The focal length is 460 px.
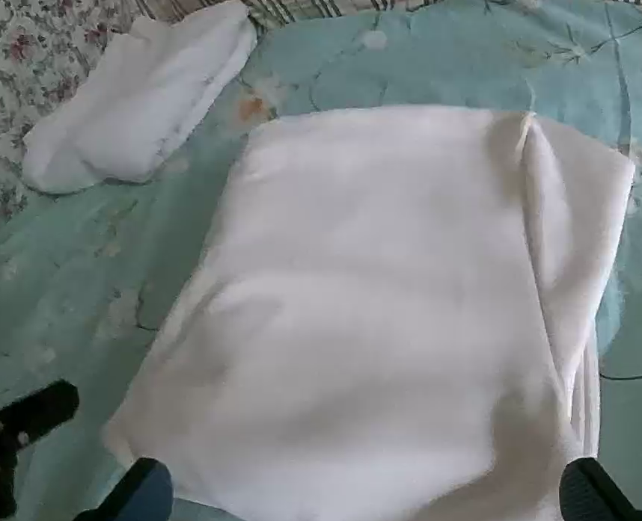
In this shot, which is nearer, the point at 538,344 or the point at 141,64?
the point at 538,344

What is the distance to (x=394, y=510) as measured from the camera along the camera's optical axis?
0.513 ft

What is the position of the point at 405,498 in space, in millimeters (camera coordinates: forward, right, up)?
(157, 31, -91)

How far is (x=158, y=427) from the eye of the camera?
187 mm

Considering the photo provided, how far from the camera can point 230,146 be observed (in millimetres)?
497

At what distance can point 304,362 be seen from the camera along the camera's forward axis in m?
0.196

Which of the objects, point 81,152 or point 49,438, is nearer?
point 49,438

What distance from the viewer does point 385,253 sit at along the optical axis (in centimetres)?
23.6

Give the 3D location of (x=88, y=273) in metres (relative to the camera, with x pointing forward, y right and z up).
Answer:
(0.438, -0.243, -0.006)

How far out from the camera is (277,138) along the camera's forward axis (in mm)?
317

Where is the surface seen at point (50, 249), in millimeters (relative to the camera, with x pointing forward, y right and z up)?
(532, -356, 27)

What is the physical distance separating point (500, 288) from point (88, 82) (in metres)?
0.748

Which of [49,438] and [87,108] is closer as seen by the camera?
[49,438]

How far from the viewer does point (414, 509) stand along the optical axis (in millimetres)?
155

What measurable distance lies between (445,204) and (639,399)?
5.78 inches

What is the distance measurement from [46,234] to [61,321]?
8.98 inches

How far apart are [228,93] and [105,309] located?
0.348 meters

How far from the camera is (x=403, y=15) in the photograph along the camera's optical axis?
1.688ft

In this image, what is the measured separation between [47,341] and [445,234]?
0.375 meters

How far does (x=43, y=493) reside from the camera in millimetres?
259

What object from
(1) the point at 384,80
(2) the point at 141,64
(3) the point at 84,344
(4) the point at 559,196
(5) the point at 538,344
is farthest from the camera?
(2) the point at 141,64

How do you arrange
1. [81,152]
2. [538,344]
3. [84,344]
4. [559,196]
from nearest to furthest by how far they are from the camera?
[538,344] < [559,196] < [84,344] < [81,152]

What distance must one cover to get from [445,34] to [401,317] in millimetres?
391
